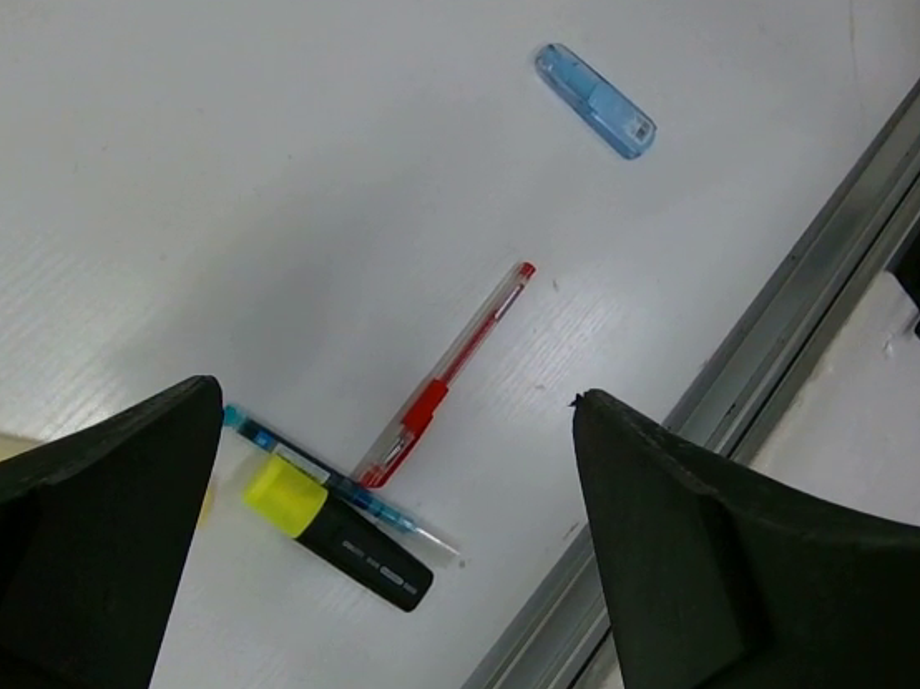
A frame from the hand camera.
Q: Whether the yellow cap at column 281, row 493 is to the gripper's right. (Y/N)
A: N.
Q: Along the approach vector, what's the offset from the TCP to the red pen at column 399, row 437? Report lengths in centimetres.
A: 8.6
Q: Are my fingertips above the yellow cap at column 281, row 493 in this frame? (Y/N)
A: Y.
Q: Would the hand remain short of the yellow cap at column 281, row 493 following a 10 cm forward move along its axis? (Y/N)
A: N.
